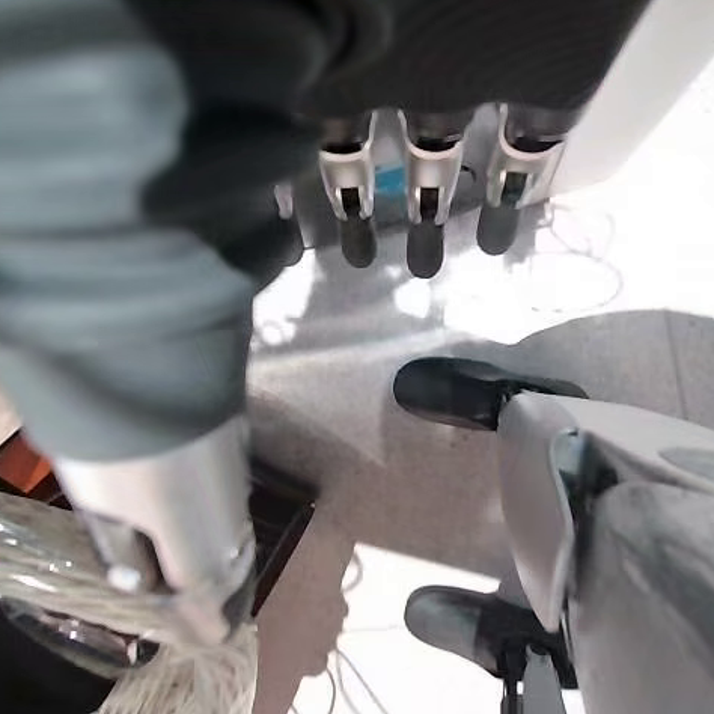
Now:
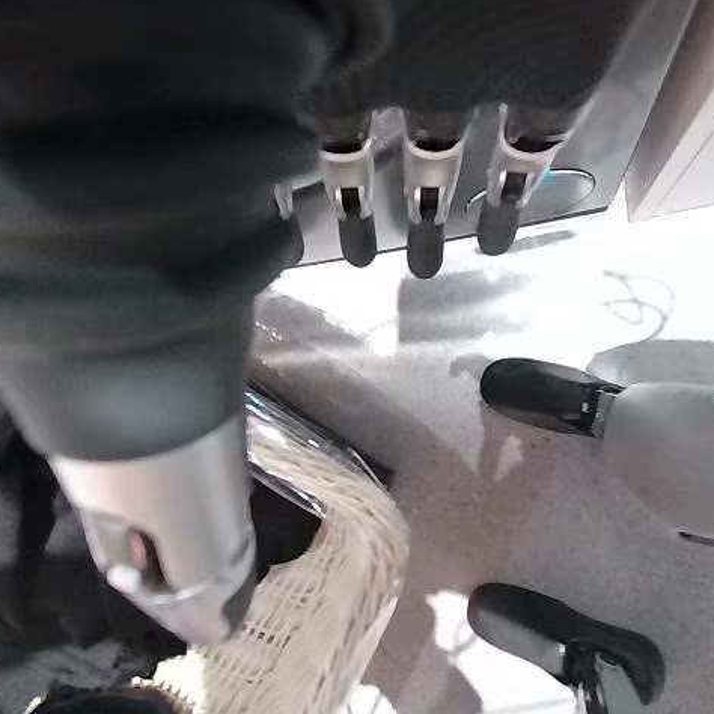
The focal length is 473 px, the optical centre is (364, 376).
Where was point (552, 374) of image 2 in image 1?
[461, 373]
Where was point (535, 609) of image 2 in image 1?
[469, 607]
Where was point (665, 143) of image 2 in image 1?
hidden
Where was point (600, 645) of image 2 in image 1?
[531, 637]
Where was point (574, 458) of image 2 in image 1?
[495, 453]
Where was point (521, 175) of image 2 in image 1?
on the gripper
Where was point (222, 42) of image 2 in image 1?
on the gripper
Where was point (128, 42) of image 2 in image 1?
on the gripper
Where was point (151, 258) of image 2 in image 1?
on the gripper
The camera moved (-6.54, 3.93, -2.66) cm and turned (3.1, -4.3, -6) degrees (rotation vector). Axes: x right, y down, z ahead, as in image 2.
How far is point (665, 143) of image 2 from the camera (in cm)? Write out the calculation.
Match in image 1: hidden, so can't triangulate
Depth ~ 42.0 cm
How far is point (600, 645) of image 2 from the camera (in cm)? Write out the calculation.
Match in image 1: (531, 637)
Lens distortion: small
With the camera's turn undone = (531, 637) rotated by (-3.1, 4.3, 6) degrees = (547, 699)
Disparity in y = 699 - 645 = 54 px
Pixels from centre = 699 - 376 = 323 px
Depth = (focal length * move down - pixels from centre * move ahead) / disparity = (473 * 3.93 - 323 * (-2.66)) / 54 = (1858.89 - (-859.18)) / 54 = 2718.07 / 54 = 50.3 cm
